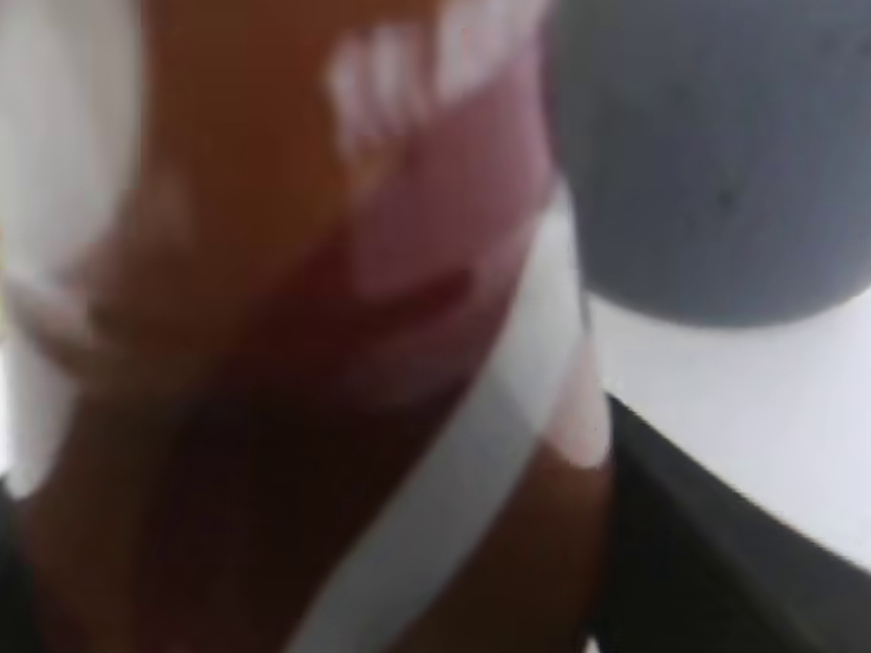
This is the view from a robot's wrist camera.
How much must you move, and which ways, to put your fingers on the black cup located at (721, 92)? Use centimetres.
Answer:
6.4 centimeters right, 4.6 centimeters up and 4.0 centimeters forward.
